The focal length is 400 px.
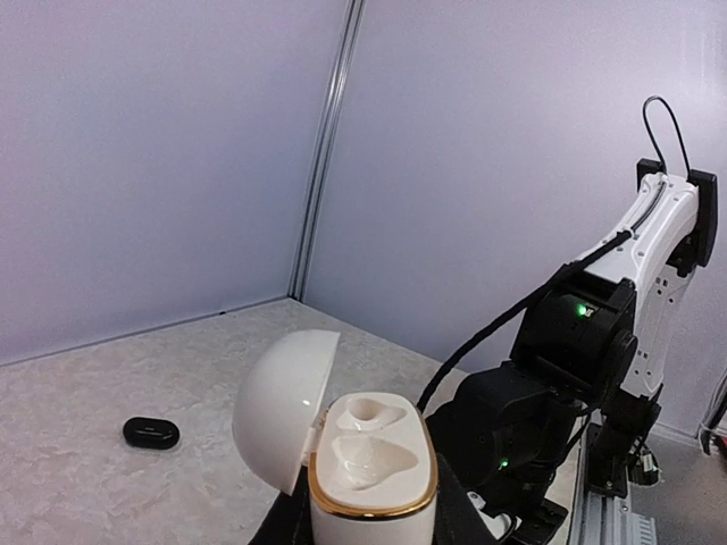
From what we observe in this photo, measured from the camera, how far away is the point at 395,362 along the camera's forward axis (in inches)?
29.32

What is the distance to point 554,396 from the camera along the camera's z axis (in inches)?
9.25

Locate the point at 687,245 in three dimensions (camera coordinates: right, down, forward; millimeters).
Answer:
(347, -30, 333)

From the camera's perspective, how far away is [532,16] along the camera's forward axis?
0.67 m

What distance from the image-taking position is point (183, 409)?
1.523 ft

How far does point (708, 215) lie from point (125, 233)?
0.79 m

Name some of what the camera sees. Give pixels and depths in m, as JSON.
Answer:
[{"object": "case", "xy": [369, 470], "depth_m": 0.069}]

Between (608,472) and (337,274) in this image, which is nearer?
(608,472)

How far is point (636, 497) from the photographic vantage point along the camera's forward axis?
416 millimetres

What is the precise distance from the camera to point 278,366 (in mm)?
86

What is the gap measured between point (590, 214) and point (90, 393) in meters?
0.88

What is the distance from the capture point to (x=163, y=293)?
0.68 m

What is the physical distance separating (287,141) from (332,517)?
0.87 metres

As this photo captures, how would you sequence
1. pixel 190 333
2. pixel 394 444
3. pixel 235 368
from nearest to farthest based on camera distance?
pixel 394 444 → pixel 235 368 → pixel 190 333

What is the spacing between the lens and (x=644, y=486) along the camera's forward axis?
1.440ft

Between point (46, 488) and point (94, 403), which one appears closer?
point (46, 488)

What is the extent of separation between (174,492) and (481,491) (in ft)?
0.96

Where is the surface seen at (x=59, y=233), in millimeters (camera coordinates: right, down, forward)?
(-452, -59, 474)
